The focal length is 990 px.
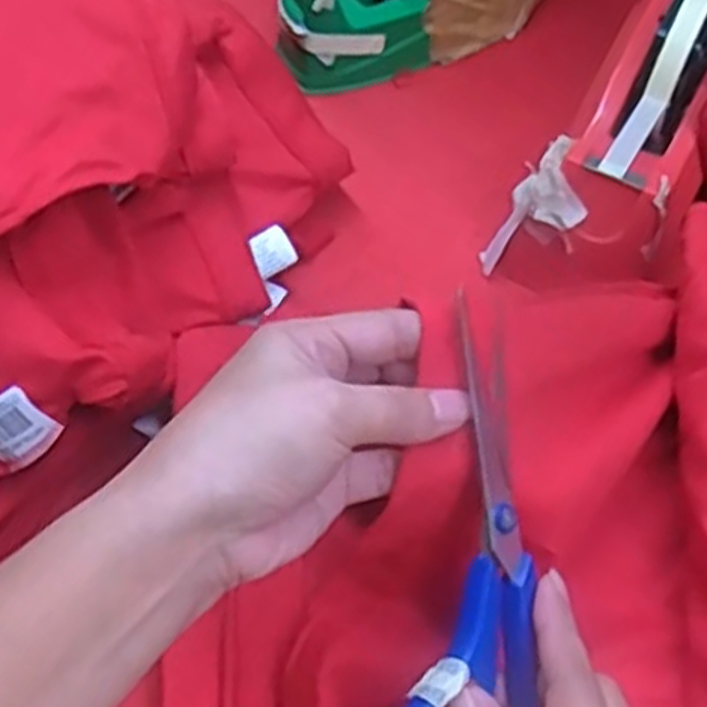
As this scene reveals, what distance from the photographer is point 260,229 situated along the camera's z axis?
512mm

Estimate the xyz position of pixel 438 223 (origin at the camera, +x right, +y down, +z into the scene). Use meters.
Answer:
(0.050, -0.077, 0.588)

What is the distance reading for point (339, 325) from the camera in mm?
343

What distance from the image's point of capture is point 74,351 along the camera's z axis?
416 mm

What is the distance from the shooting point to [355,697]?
0.370 meters

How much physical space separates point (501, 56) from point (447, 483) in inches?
15.39

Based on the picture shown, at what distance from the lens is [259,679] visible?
15.78 inches

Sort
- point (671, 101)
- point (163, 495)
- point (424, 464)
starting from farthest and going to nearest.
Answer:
point (671, 101) → point (424, 464) → point (163, 495)

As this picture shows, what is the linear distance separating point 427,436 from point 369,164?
0.301m

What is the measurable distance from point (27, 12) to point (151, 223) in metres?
0.106

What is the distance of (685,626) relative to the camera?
41.5 centimetres

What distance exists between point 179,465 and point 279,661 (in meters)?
0.139

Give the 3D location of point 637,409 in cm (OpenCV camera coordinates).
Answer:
(11.9, 2.4, 41.8)

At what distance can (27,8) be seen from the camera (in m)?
0.429

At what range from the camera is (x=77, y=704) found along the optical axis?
0.961ft

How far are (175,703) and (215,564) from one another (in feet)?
0.431

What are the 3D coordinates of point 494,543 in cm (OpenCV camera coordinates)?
(4.8, 6.5, 33.6)

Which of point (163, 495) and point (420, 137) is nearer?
point (163, 495)

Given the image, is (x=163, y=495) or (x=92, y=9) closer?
(x=163, y=495)

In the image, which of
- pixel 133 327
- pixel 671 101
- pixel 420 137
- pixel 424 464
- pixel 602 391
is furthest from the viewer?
pixel 420 137

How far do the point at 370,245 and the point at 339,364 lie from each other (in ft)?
0.754

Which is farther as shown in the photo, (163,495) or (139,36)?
(139,36)

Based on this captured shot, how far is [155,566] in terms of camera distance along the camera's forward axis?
0.964 feet
